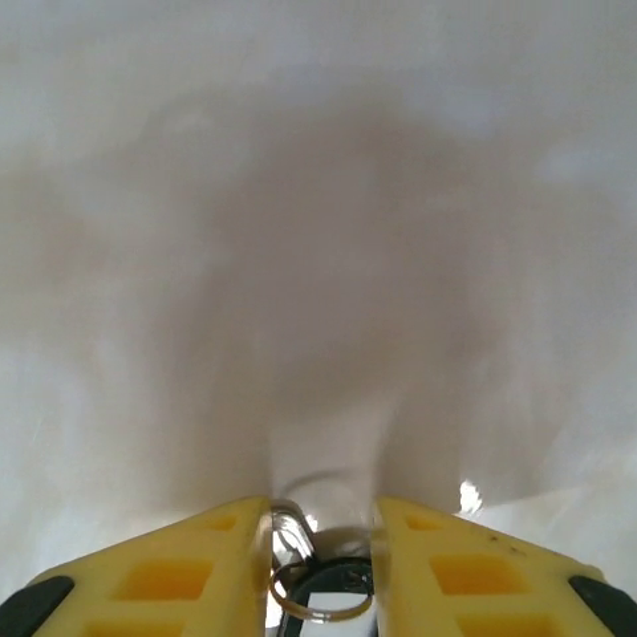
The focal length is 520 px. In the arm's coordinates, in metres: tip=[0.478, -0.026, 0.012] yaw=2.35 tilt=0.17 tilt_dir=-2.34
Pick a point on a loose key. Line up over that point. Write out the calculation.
Loose key: at (316, 595)
Spot straight below the gripper: (322, 512)
Offset right in the image ≈ -0.001 m
Offset up in the image ≈ -0.018 m
Image right, in the arm's axes = (cos(yaw), sin(yaw)) = (cos(2.35), sin(2.35)) = (-0.703, 0.711)
Image up, in the arm's axes = (-sin(yaw), cos(yaw)) = (-0.711, -0.703)
Move = offset right · image right + offset up · image up = -0.001 · (-0.703, 0.711) + (-0.018) · (-0.711, -0.703) = (0.014, 0.012) m
Target = tip + move = (0.478, -0.026) + (0.014, 0.012) = (0.492, -0.014) m
Length of the move = √(0.014² + 0.012²) = 0.018 m
Lined up before the move (within 0.02 m)? 0.018 < 0.02, so yes
